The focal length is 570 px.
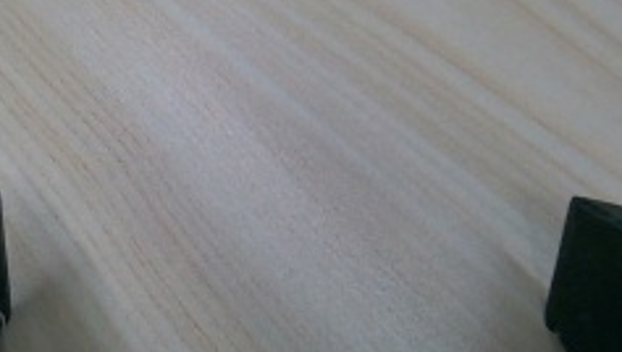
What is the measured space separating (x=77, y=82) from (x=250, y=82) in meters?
0.037

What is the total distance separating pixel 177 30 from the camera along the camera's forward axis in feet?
0.405

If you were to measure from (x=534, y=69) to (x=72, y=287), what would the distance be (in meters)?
0.105

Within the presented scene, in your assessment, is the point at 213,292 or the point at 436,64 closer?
the point at 213,292

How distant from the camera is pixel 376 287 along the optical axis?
0.104 meters

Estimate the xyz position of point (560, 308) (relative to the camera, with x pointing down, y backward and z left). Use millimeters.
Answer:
(20, -94, -37)

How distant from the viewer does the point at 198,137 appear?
11.3 cm

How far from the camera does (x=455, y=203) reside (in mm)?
114

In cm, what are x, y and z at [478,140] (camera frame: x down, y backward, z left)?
(-0.7, -12.1, -3.3)

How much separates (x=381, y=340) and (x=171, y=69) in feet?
0.224

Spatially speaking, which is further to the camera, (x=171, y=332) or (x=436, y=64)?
(x=436, y=64)

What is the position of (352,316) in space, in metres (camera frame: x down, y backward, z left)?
(0.024, -0.102, -0.007)

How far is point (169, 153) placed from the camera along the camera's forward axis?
110 mm

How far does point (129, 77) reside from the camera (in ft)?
0.383

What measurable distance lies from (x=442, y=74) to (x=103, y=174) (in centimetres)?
7.4

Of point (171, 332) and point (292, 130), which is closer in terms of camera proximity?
point (171, 332)

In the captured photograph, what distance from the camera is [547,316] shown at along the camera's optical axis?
4.14 inches

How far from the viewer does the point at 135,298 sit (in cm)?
9.7

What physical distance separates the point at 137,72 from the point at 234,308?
54 mm

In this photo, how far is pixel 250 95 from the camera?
119mm
